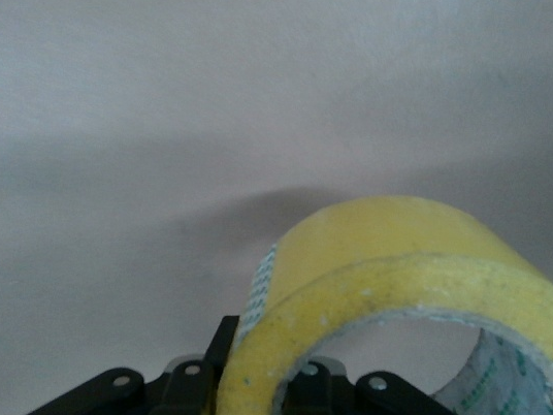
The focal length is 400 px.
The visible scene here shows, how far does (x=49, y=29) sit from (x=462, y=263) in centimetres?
20.8

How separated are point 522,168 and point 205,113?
0.584 ft

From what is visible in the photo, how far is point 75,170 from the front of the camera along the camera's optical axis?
212 mm

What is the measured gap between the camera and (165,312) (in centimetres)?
23.7

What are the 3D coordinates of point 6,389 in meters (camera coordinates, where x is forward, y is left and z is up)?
(0.247, 0.165, -0.111)

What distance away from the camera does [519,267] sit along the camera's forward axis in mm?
96

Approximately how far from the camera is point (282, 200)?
0.725ft

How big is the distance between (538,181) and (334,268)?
0.186 metres

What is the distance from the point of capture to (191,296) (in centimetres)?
23.5

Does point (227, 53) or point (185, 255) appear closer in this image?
point (227, 53)

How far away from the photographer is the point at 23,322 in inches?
9.27

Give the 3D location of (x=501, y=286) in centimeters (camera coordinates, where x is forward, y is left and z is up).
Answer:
(9.5, -5.4, -1.9)

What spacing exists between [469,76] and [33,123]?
227 millimetres

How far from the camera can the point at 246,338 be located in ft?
0.346

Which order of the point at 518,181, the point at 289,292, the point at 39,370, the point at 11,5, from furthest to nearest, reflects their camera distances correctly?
the point at 39,370 > the point at 518,181 > the point at 11,5 > the point at 289,292

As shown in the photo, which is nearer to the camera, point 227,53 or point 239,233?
point 227,53

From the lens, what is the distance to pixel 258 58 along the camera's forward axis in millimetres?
200

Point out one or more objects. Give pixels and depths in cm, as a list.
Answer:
- tape (407,293): 9.7 cm
